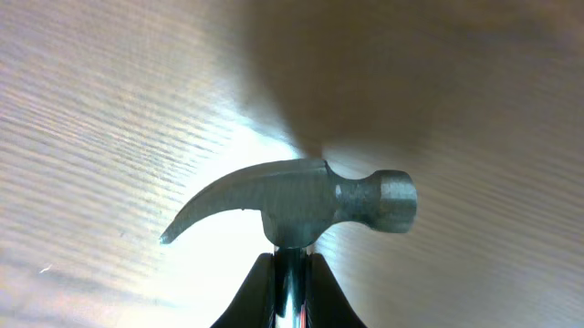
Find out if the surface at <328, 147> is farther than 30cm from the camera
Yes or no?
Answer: No
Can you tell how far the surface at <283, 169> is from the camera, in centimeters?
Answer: 7.9
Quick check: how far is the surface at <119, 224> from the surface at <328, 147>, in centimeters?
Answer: 12.1
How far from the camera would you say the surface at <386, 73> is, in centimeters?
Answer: 12.4
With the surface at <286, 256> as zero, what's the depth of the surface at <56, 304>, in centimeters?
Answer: 10.4
